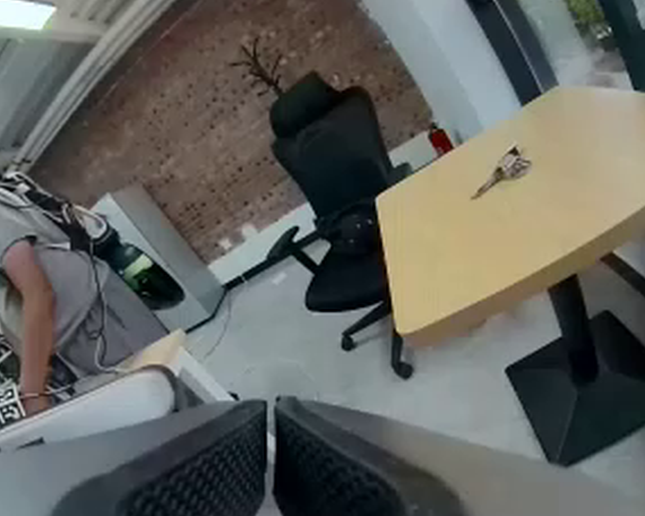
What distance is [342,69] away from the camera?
262.4 centimetres

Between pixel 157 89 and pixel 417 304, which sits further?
pixel 157 89

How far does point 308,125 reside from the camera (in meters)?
1.453

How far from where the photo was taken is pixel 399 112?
109.05 inches

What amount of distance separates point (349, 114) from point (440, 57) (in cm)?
79.3

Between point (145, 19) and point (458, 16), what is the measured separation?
2437 millimetres

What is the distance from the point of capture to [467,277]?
0.485 meters

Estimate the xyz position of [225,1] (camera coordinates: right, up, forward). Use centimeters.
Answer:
(-76.5, 217.2, 237.3)

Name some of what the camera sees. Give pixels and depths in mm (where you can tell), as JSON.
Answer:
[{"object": "small metal clip", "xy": [510, 173], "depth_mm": 615}, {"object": "light wooden table", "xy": [609, 191]}]

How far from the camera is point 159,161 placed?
3016 mm

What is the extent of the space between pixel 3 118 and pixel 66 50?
3.286 feet

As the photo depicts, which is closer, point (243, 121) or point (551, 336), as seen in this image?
point (551, 336)

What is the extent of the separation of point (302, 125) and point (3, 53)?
8.375ft

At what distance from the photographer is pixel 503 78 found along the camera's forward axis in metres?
1.608

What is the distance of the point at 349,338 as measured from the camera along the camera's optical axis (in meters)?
1.664

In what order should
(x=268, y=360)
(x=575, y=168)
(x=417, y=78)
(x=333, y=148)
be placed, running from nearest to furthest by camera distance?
(x=575, y=168)
(x=333, y=148)
(x=268, y=360)
(x=417, y=78)

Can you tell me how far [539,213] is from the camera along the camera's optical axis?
1.592ft

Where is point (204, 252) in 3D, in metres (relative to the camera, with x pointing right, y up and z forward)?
(-1.222, 0.050, 3.439)
